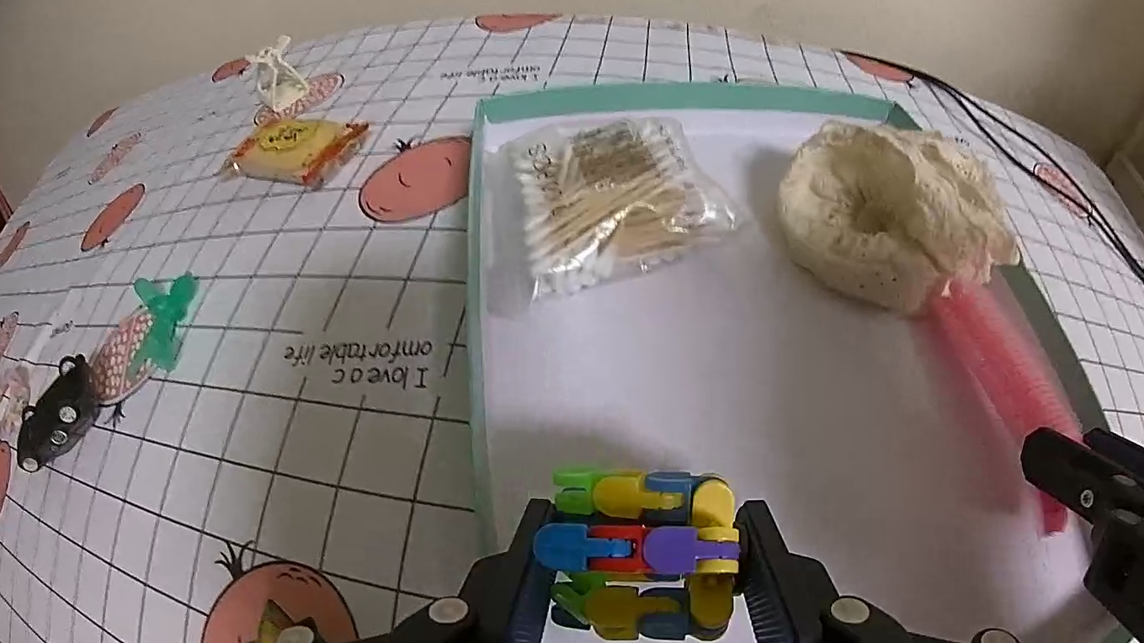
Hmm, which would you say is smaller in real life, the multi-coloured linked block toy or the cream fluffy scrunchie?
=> The multi-coloured linked block toy.
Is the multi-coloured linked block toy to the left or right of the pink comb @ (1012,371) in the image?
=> Left.
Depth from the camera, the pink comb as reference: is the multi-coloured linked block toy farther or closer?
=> Closer.
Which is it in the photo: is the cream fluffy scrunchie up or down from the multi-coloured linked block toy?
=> Up.
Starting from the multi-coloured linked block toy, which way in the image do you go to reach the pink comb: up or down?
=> Up.
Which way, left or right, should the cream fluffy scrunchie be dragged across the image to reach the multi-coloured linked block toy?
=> Left.
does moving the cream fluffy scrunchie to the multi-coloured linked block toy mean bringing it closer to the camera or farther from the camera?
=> Closer.
